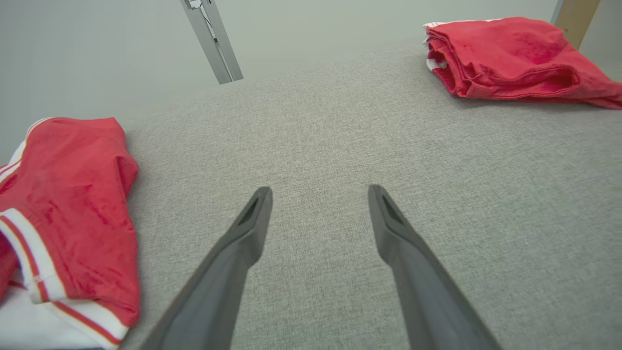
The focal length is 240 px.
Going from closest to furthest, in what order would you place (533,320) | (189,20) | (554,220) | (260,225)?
(260,225), (533,320), (554,220), (189,20)

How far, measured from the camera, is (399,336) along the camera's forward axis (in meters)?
0.128

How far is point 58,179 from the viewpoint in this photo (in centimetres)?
19.5

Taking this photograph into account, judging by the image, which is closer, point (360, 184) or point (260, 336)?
point (260, 336)

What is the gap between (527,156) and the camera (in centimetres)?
18.1

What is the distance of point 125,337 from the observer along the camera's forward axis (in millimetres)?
147

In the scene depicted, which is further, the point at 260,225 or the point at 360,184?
the point at 360,184

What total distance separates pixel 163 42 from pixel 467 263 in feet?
2.640

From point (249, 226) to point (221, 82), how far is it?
2.449 feet

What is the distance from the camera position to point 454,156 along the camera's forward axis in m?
0.193

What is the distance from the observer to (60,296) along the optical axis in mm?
138

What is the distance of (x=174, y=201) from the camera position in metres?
0.211

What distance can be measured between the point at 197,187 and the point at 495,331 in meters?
0.235

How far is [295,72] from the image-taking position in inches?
14.64

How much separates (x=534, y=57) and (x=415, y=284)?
0.317 metres

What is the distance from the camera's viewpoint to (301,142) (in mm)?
236

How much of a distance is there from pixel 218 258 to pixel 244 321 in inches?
3.84

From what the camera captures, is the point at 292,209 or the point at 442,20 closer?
the point at 292,209

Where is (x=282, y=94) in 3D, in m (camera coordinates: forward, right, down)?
(0.319, -0.035, -0.107)

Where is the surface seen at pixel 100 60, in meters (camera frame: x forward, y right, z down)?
(0.640, -0.579, -0.318)

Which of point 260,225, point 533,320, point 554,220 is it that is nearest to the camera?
point 260,225

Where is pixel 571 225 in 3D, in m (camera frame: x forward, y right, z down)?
(0.144, 0.169, 0.033)
